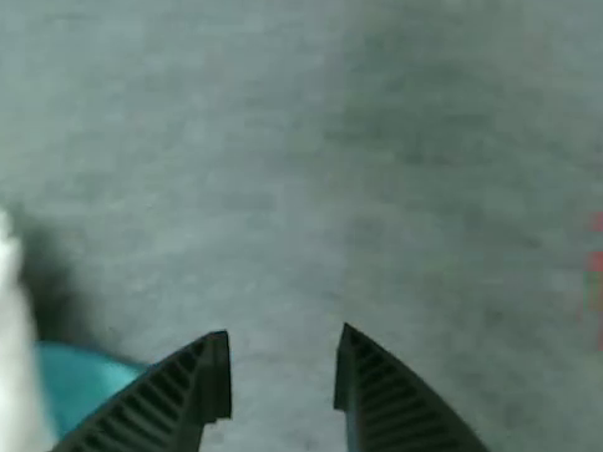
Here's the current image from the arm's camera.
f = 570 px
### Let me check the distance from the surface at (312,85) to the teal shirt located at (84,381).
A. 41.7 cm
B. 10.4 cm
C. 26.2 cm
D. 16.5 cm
D.

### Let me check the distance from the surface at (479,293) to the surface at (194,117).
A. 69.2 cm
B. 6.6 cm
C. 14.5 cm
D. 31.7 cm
C.

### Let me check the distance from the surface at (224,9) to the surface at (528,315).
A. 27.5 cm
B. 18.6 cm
B.

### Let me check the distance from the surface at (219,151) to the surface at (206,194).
2.0 cm

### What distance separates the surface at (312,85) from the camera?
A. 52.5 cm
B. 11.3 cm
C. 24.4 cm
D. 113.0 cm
C.

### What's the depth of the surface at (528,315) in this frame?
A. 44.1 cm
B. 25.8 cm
B.

